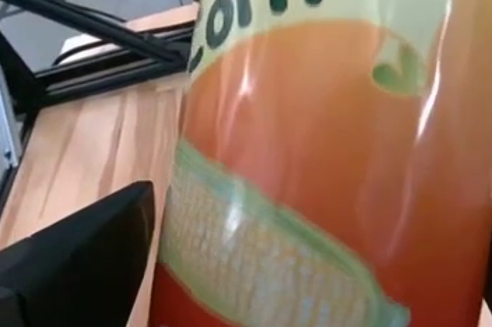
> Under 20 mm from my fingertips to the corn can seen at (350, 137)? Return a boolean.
False
